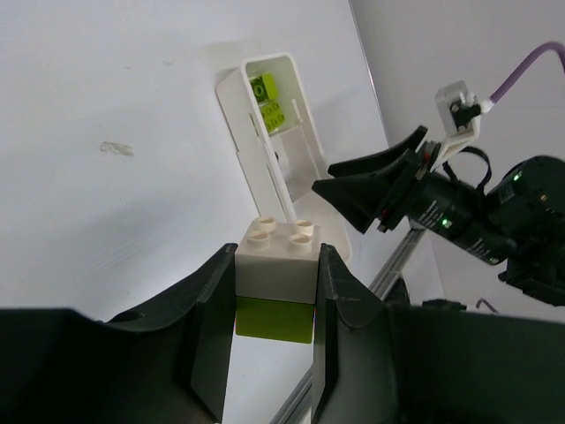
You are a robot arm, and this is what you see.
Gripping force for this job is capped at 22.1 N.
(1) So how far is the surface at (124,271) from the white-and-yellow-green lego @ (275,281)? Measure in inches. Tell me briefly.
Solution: Roughly 9.6 inches in a straight line.
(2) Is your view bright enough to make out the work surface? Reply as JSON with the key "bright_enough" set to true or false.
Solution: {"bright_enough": true}
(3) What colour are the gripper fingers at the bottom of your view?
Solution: Black
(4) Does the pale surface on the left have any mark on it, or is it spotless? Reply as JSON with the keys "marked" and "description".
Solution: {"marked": true, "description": "a small greyish smudge"}
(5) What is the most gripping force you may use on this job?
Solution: I may use at most 22.1 N of gripping force.
